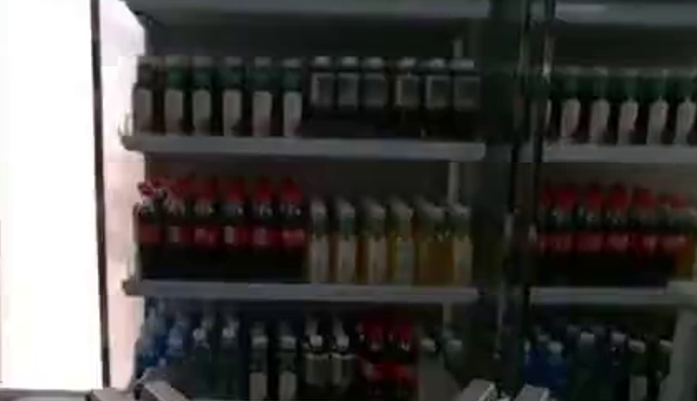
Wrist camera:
For this image, determine the depth of pixel (563, 55). (Unit: m) Leave out the unit. 1.73
For this image, determine the depth of pixel (100, 85). (Unit: m) Leave out the unit. 1.16
For this image, determine the depth of pixel (135, 305). (Unit: m) Leave out the unit. 1.94
For this image, determine the depth of pixel (38, 312). (Unit: m) Leave out the unit. 1.90
For this image, determine the depth of pixel (460, 312). (Unit: m) Leave out the unit. 1.48
For this image, determine the depth of pixel (581, 370). (Unit: m) Leave out the unit. 1.46
Where along the depth axis is pixel (35, 58), counting from the camera (m)? Leave out the unit. 1.82
Next, the distance between pixel (563, 55) and pixel (581, 370). (Unit: m) Leave out the unit. 0.91
